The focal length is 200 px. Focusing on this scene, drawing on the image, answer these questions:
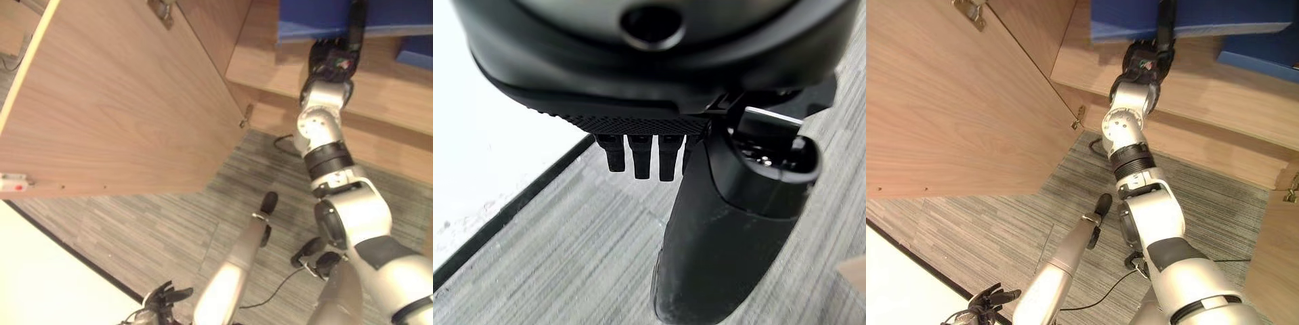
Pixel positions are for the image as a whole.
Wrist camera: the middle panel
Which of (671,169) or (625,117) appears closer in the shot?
(625,117)

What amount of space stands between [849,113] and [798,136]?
81.0cm

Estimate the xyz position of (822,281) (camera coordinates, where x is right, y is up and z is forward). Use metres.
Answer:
(0.357, -0.244, 0.446)

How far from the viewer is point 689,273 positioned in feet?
0.279

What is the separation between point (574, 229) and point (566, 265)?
0.291 feet

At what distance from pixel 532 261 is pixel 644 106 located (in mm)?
626

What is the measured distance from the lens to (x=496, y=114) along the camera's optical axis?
1.596 ft

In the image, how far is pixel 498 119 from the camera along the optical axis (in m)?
0.492

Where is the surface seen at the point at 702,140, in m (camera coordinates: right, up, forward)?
(0.016, 0.011, 0.075)

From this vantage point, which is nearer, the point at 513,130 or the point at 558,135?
the point at 513,130

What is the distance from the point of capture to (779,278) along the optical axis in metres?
0.458

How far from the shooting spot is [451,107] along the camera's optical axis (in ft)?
1.400

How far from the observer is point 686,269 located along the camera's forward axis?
0.085 meters

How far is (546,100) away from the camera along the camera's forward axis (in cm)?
6.1

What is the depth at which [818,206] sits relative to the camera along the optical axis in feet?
1.702

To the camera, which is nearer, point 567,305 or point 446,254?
point 567,305

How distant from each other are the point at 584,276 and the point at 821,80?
578mm
